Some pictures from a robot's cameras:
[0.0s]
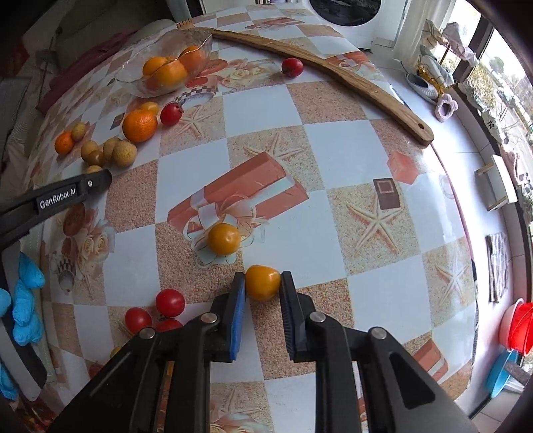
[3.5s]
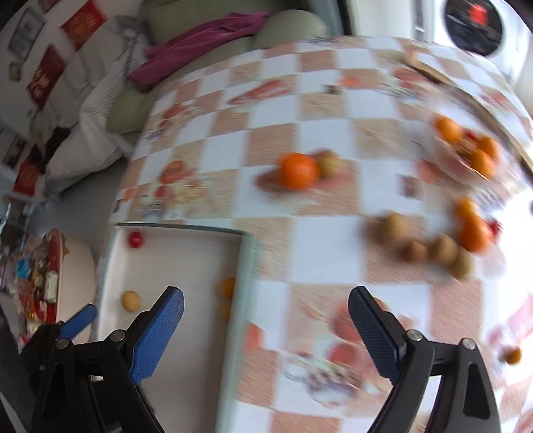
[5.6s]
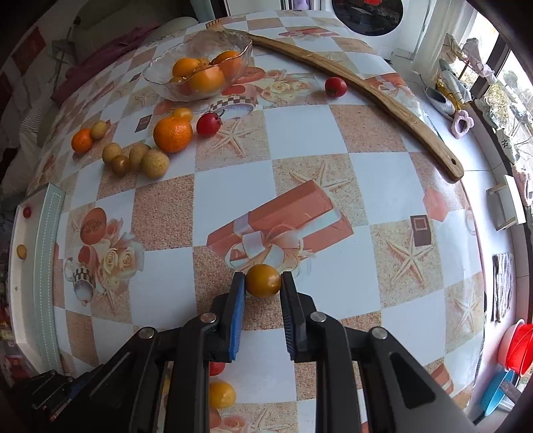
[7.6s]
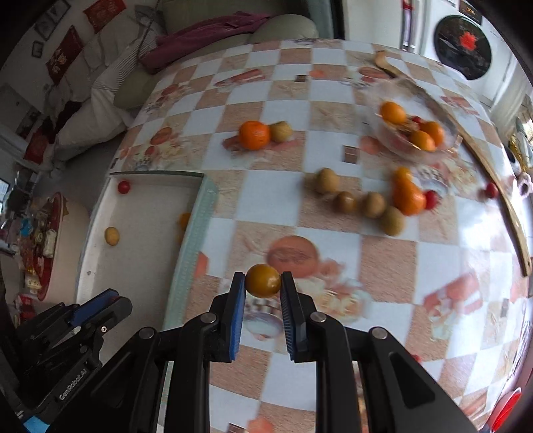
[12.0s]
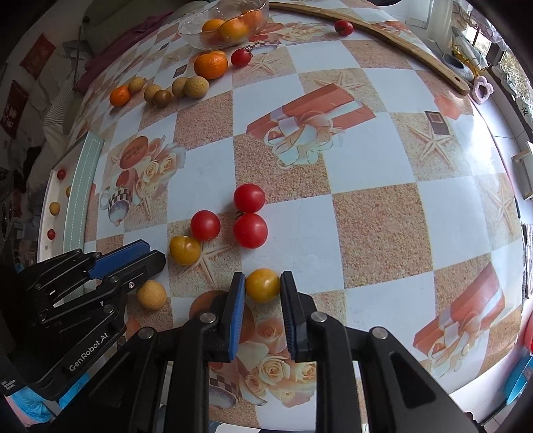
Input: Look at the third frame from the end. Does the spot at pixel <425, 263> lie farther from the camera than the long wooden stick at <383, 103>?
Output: no
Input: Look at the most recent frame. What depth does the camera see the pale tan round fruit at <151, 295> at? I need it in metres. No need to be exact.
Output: 0.14 m
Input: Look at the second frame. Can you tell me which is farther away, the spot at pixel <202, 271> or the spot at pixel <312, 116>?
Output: the spot at pixel <312, 116>
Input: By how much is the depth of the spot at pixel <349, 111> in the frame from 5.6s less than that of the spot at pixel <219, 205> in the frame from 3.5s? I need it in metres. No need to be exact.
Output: 0.08 m
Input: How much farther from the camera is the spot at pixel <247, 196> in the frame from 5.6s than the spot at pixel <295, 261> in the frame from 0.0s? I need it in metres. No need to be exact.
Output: 0.02 m
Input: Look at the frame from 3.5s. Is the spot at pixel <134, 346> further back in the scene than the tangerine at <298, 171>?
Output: no
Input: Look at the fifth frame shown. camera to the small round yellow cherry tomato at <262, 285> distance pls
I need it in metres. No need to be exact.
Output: 0.12 m
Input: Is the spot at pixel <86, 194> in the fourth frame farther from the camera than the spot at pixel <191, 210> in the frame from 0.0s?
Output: yes
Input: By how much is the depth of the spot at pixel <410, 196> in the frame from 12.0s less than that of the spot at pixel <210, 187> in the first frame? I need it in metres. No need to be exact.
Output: 0.04 m
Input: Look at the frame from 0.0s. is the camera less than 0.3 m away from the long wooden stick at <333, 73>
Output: yes
